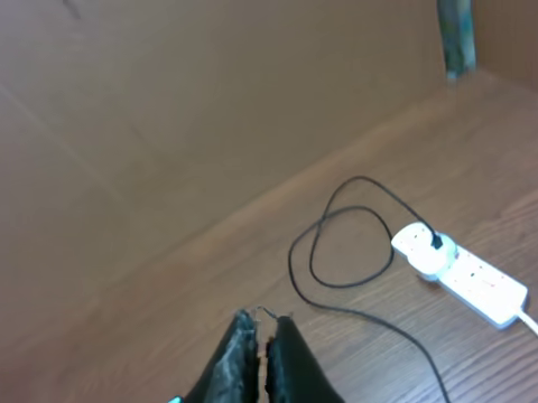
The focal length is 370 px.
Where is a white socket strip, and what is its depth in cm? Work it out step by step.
Position in the image: (483, 287)
Endpoints: (496, 326), (524, 286)
Span in the image = sqrt((524 - 496)**2 + (326 - 286)**2) = 49 px
Real span ~ 6.8 cm
Distance from the camera = focal length * real span / span in the image = 370 * 6.8 / 49 = 51.3 cm
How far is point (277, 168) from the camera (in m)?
0.884
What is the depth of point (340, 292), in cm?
63.6
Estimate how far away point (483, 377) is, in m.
0.462
